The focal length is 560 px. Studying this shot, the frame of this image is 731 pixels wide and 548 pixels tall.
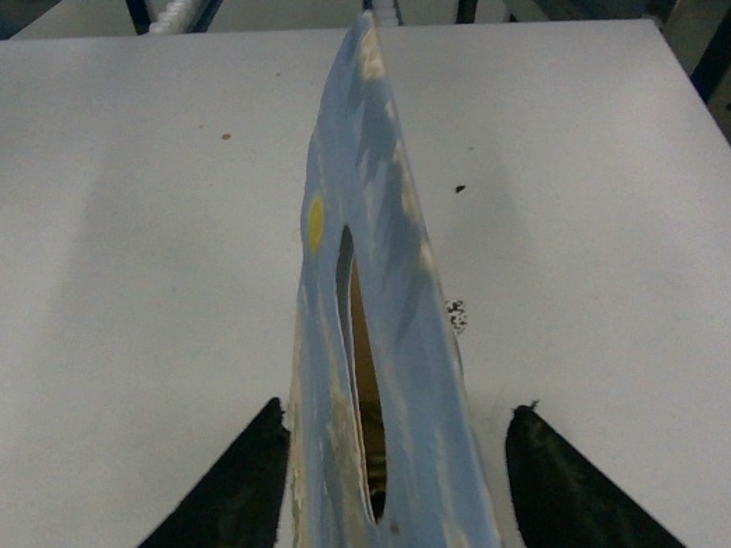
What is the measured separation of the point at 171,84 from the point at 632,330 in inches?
11.45

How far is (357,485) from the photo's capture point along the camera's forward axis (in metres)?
0.104

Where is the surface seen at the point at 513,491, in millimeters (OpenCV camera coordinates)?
(26, 38, 96)

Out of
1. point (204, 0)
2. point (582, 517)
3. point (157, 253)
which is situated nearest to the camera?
point (582, 517)

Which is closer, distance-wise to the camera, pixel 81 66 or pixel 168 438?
pixel 168 438

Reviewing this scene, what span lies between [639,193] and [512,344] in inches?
4.60

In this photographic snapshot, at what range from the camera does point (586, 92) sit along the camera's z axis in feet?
1.105

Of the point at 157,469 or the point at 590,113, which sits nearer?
the point at 157,469

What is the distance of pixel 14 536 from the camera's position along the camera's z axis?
18.5 centimetres

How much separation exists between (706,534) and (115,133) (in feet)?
1.088

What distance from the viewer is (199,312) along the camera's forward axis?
240 millimetres

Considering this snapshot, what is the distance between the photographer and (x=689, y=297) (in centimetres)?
24.5

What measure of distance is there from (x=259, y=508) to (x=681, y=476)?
0.177 metres

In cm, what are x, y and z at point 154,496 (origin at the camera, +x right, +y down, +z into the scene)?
(-7.5, 7.9, 19.3)

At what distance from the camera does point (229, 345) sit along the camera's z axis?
0.230 metres

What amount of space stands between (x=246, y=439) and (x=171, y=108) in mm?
290

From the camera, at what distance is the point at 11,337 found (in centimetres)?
23.2

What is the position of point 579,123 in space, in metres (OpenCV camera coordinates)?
(0.120, -0.084, 0.318)

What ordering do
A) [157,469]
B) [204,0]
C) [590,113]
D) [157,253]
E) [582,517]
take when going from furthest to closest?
[204,0], [590,113], [157,253], [157,469], [582,517]

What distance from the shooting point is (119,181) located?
0.291 metres

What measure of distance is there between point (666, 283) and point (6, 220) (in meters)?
0.316

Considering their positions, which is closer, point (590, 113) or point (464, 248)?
point (464, 248)

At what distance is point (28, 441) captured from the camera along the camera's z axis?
20.5 cm
